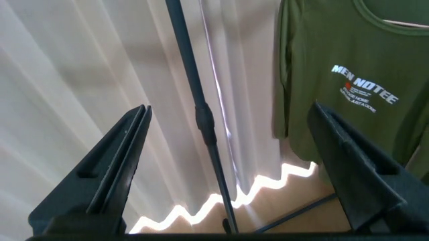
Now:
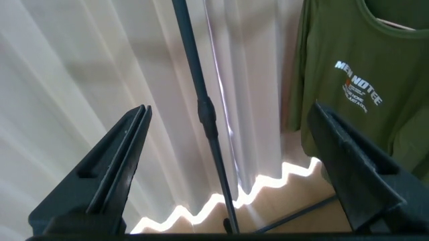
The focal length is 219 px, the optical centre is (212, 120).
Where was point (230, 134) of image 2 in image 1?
[228, 135]
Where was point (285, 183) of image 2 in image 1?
[285, 184]
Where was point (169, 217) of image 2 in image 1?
[168, 217]
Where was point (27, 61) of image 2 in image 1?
[19, 66]
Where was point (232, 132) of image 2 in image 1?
[230, 134]
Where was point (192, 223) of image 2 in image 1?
[191, 223]
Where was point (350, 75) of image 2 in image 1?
[351, 78]
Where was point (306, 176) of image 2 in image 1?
[306, 176]
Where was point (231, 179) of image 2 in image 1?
[230, 180]
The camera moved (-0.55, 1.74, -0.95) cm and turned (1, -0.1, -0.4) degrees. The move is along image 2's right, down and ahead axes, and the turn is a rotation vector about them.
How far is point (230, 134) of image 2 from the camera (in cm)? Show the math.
Match in image 1: (228, 135)
Lens distortion: small
Corrected for the turn = (228, 135) rotated by (-1, 0.1, 0.4) degrees = (228, 139)
Parallax in y = 139 - 134 = 5 px, too small to triangulate
Depth: about 73.8 cm
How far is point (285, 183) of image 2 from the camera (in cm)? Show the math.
Match in image 1: (285, 184)
Lens distortion: small
Corrected for the turn = (285, 184) rotated by (-1, 0.1, 0.4) degrees = (285, 189)
Parallax in y = 189 - 183 = 6 px, too small to triangulate
Depth: about 109.6 cm
